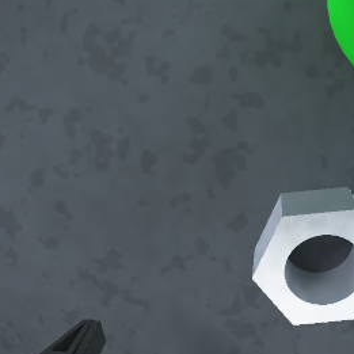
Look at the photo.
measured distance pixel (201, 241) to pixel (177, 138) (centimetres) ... 3.1
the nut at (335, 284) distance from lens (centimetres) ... 10.3
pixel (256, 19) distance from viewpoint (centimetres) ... 9.6
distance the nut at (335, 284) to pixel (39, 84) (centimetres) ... 10.2
